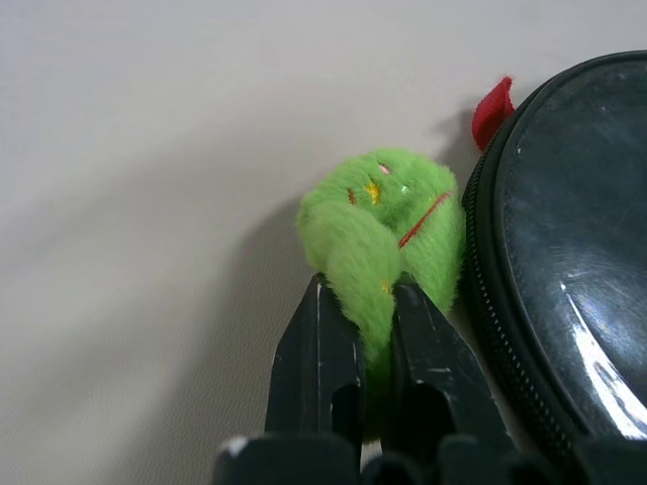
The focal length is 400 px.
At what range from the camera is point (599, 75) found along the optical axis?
135mm

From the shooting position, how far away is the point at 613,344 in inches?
3.92

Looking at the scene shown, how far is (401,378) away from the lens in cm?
6.1

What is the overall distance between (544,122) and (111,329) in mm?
143

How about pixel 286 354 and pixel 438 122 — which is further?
pixel 438 122

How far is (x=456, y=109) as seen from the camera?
16.0 cm

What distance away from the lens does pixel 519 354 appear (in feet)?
0.293

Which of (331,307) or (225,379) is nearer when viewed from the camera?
(331,307)

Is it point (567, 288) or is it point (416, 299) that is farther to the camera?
point (567, 288)

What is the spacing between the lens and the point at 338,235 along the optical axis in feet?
0.268

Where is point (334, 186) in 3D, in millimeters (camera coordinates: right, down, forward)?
(3, -14, 99)

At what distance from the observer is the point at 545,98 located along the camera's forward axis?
0.126 metres

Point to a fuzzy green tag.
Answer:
[384, 223]

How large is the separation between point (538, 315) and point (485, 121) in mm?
80

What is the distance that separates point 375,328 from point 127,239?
0.300 ft

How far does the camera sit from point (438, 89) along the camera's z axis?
0.166 m

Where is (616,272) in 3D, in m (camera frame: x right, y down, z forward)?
(0.081, 0.008, 0.110)
